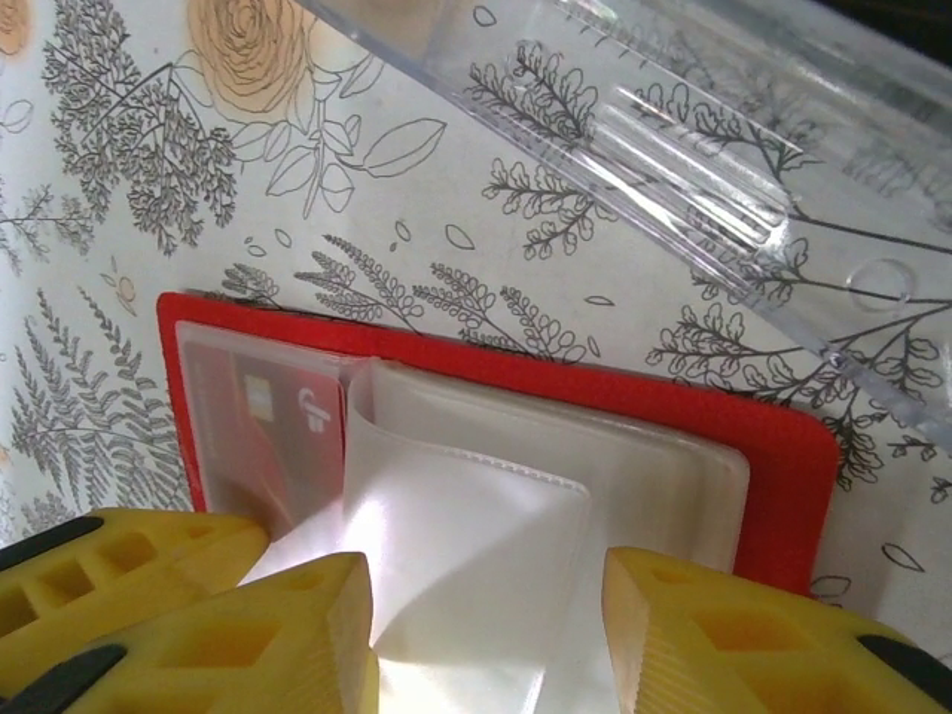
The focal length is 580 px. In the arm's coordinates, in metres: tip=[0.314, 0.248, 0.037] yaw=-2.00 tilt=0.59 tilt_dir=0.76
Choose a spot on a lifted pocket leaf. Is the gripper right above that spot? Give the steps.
Lifted pocket leaf: pixel (463, 507)
Where the gripper would land: (535, 529)
Gap right in the picture ≈ -0.016 m
Gap up in the picture ≈ 0.001 m
Picture right, in the arm's axes = (cos(yaw), sin(yaw)) = (cos(-2.00), sin(-2.00)) = (-0.416, -0.909)
Picture up, in the arm's axes = (-sin(yaw), cos(yaw)) = (0.909, -0.416)
Move = gap right * picture right + gap up * picture up = -0.016 * (-0.416, -0.909) + 0.001 * (0.909, -0.416) = (0.008, 0.014) m
Target = tip + move = (0.314, 0.248) + (0.008, 0.014) = (0.322, 0.262) m
Distance to move = sqrt(0.008^2 + 0.014^2) = 0.016 m
Lined up (within 0.02 m)? 0.016 < 0.02, so yes
